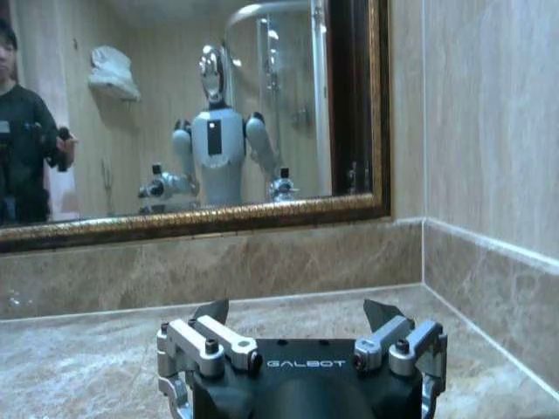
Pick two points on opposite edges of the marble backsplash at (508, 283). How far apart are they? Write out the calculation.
True size ≈ 13.6 cm
Edges: (476, 324), (530, 257)
Size in pixels = √((530 - 476)² + (324 - 257)²) = 86 px
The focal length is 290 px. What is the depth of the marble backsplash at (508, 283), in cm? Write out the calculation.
Distance from the camera = focal length × true size / size in pixels = 290 × 13.6 / 86 = 45.9 cm
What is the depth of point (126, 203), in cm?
254.4
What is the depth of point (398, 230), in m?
0.680
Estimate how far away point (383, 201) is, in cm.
67.1
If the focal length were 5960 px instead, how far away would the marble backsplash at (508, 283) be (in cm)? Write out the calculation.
Distance from the camera = focal length × true size / size in pixels = 5960 × 13.6 / 86 = 942.5 cm
